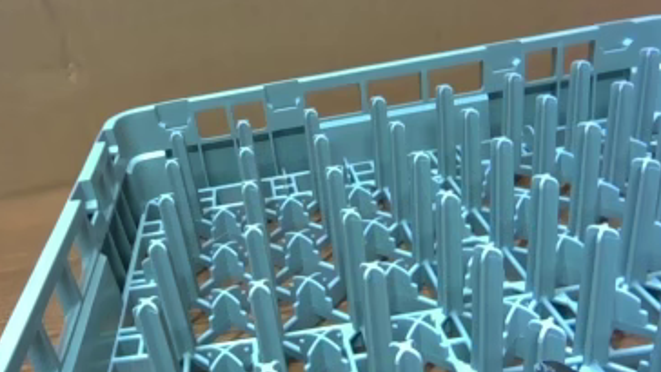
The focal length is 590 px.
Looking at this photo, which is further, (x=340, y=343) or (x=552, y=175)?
(x=552, y=175)

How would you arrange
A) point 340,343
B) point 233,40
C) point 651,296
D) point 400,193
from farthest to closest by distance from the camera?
point 233,40 > point 400,193 > point 651,296 > point 340,343

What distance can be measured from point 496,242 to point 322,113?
23.2 cm

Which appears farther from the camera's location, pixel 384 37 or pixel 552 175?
pixel 384 37

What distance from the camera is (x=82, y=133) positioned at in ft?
1.92

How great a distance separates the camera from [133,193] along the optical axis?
1.567 feet

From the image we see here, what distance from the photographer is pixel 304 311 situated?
0.38 meters

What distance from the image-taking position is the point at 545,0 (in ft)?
1.96

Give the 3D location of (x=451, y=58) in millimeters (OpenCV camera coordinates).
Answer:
(97, -105, 505)

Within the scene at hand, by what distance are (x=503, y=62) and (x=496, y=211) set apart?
0.540 ft

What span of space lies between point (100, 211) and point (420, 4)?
365 mm

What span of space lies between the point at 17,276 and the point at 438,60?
0.39 meters

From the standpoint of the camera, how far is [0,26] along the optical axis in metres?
0.52

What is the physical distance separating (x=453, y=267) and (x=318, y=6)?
32.0 centimetres

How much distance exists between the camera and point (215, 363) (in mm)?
306

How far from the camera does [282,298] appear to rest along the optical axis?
0.40m

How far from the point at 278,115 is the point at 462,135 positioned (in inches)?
5.94

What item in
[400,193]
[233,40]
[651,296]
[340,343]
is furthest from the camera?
[233,40]

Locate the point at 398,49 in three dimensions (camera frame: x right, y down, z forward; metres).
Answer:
(0.065, -0.135, 0.599)

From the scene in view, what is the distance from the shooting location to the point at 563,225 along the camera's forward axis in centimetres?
44.4

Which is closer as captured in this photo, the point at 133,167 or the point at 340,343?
the point at 340,343

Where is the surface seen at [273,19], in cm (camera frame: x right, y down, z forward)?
(-5.6, -16.1, 56.4)

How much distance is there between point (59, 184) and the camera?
0.61 meters
